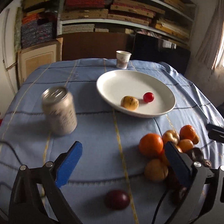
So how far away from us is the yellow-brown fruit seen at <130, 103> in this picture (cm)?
approximately 24.2 centimeters
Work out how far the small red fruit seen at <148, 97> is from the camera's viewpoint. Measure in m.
approximately 0.302 meters
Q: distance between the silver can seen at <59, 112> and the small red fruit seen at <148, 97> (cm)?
approximately 23.7 centimeters
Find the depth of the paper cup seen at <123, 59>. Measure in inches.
approximately 18.1 inches
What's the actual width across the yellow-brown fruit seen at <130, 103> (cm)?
approximately 4.3 centimeters
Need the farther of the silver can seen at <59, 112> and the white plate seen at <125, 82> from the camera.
the white plate
